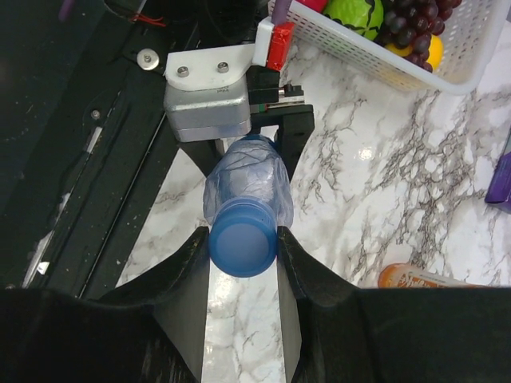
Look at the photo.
From the end effector fingertips to the blue cap located at (243,230) it is 0.6 inches.
The fingertips would come level with the bottle located at (247,201) after a forward move of 0.5 inches.
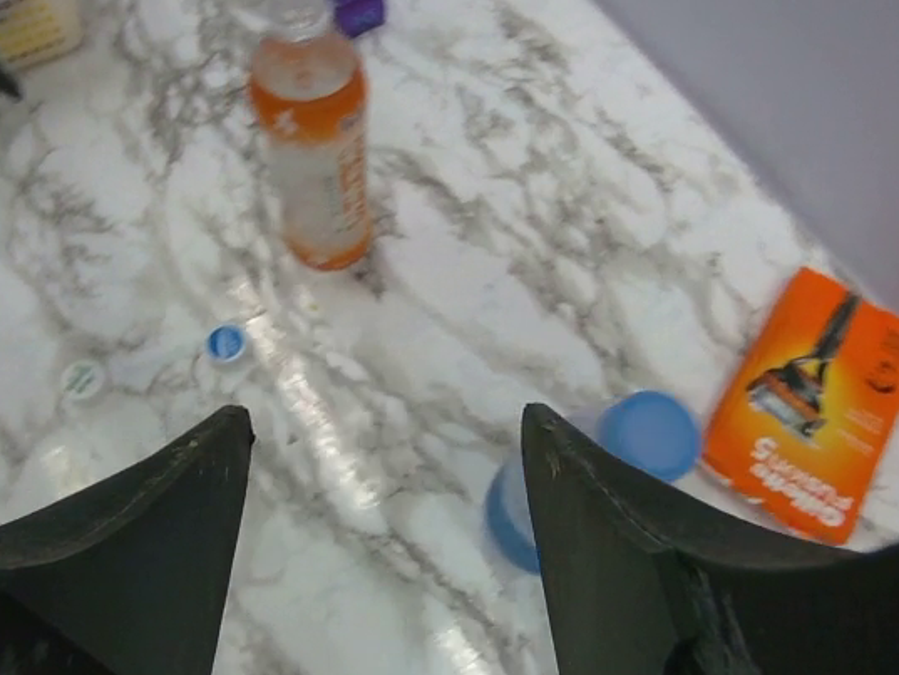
From the end effector fingertips to the blue cap located at (647,431) it is 4.1 inches.
The fingertips would come level with the orange bottle after a forward move of 8.9 inches.
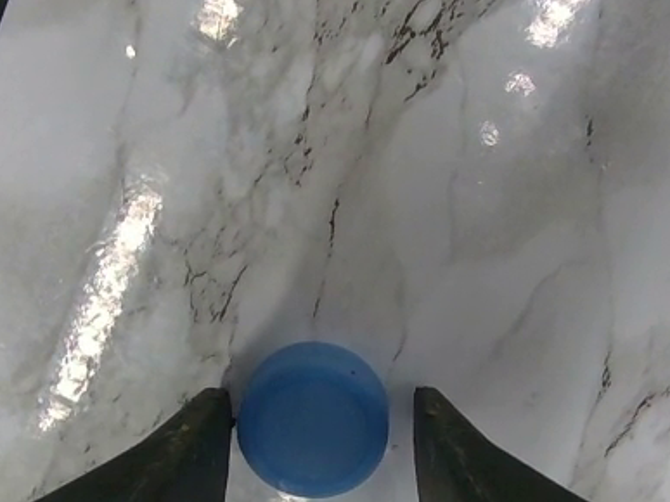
From the end effector fingertips to the blue cap it is 0.4 inches.
